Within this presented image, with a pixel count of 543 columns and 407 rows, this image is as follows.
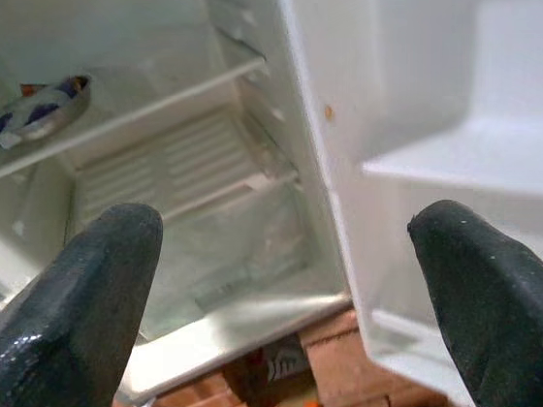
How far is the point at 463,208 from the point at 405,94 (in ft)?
0.85

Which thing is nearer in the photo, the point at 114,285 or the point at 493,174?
the point at 114,285

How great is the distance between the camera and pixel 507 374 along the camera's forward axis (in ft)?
0.22

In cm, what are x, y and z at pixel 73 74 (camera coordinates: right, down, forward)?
(-34.0, -22.2, 64.9)

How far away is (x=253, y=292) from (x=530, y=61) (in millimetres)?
562

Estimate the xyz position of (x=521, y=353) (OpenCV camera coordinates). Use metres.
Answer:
(0.040, 0.024, 0.064)

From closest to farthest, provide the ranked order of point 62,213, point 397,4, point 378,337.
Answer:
point 397,4, point 378,337, point 62,213

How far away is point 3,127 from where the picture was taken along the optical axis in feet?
1.58

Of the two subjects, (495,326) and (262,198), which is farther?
(262,198)

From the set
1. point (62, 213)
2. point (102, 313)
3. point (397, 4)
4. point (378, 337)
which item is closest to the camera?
point (102, 313)

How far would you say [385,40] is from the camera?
0.976 feet

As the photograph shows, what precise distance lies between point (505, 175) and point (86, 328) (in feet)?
1.02

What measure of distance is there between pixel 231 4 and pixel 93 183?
0.39m

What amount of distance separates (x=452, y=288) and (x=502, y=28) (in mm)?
255

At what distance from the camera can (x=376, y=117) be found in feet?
1.09

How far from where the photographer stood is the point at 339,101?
299 millimetres

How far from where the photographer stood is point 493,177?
0.30m

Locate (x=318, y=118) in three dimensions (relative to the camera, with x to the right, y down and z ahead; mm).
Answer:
(35, -64, 295)

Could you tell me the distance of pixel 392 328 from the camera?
47.6 cm

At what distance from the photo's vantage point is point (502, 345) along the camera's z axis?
0.07 meters

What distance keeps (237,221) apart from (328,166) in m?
0.31

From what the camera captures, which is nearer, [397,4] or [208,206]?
[397,4]

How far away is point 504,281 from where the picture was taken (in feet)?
0.22
